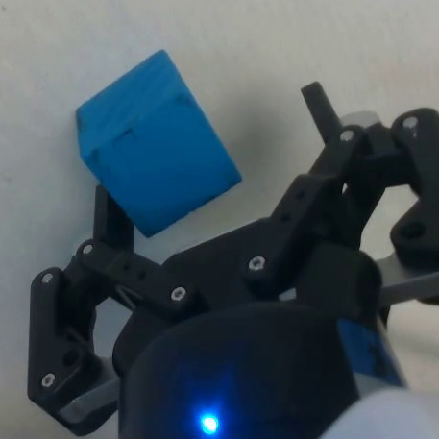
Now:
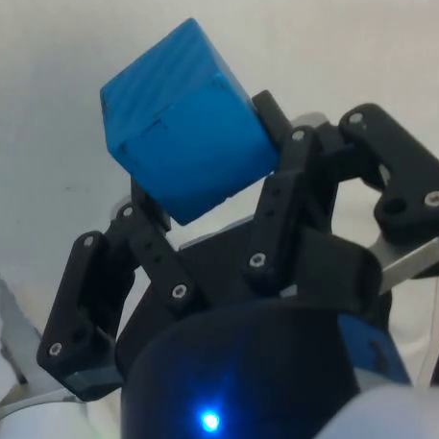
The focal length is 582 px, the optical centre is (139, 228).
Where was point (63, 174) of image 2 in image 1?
out of view
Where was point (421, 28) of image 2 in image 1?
out of view
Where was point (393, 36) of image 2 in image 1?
out of view
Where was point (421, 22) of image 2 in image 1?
out of view
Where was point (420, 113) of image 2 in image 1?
out of view
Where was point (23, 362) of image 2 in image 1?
out of view
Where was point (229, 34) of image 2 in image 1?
out of view
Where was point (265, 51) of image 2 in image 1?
out of view
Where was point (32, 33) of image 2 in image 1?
out of view
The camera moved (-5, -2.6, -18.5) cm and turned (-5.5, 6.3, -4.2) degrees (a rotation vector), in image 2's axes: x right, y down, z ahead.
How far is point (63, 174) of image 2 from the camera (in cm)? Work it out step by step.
Same point in image 1: out of view, so can't triangulate
Depth: about 44.0 cm
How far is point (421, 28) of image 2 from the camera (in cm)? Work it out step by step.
Same point in image 1: out of view, so can't triangulate
Depth: about 41.4 cm
